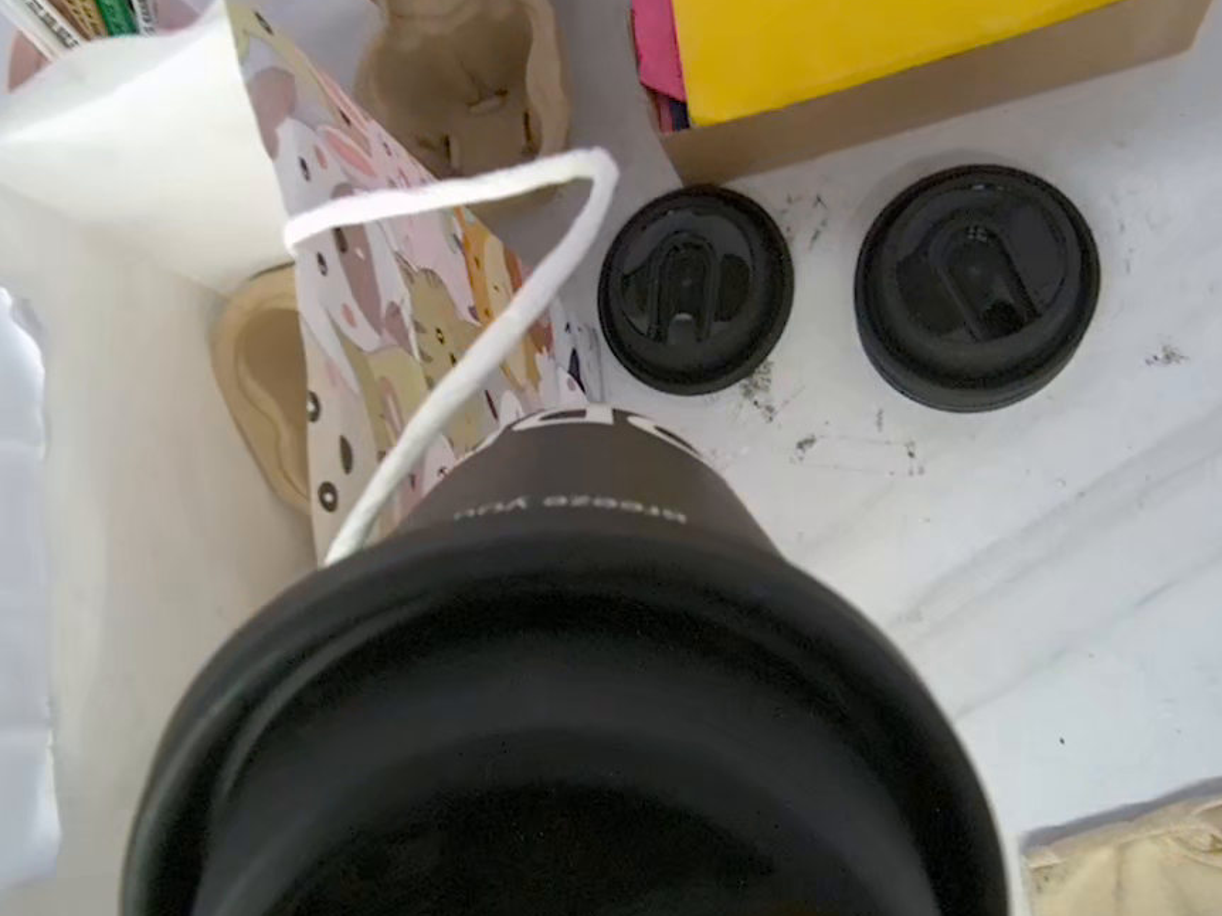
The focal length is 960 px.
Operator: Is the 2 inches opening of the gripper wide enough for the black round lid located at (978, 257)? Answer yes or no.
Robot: no
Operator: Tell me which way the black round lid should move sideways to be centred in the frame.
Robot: left
